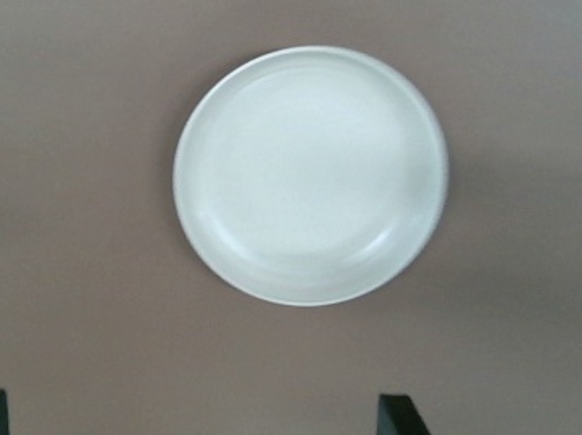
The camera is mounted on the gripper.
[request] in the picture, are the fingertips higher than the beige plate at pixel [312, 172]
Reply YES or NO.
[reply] NO
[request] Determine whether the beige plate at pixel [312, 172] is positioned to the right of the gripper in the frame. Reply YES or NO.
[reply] YES
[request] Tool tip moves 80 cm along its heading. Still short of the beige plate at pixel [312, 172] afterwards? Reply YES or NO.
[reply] NO
